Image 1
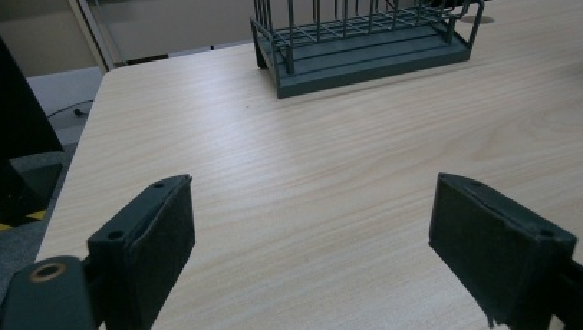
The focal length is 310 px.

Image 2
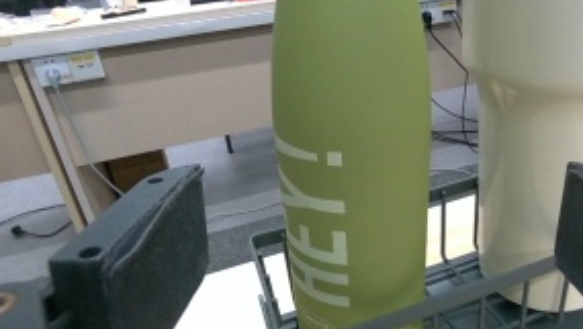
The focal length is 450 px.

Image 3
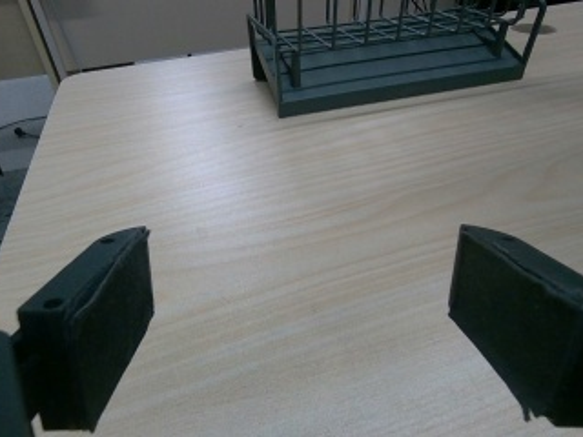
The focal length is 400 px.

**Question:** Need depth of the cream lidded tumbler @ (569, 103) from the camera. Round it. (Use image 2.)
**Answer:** 0.19 meters

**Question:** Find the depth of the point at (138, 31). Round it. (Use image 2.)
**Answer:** 1.33 meters

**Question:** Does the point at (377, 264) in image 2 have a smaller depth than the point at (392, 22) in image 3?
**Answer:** yes

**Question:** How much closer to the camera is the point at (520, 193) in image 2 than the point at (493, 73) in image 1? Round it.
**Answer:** 0.11 meters

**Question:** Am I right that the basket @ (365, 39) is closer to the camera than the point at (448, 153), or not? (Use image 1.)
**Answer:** no

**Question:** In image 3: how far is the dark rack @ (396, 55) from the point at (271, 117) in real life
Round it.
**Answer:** 0.13 meters

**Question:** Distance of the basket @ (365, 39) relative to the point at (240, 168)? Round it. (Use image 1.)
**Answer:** 0.23 meters

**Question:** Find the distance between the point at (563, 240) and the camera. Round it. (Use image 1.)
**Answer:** 0.06 meters

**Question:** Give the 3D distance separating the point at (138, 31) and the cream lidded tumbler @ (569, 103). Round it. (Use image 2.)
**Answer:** 1.33 meters

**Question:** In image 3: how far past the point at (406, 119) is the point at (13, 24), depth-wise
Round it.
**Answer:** 0.95 meters

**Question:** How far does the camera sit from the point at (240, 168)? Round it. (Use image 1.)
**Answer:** 0.23 meters

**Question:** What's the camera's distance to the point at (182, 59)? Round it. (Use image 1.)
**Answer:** 0.44 meters

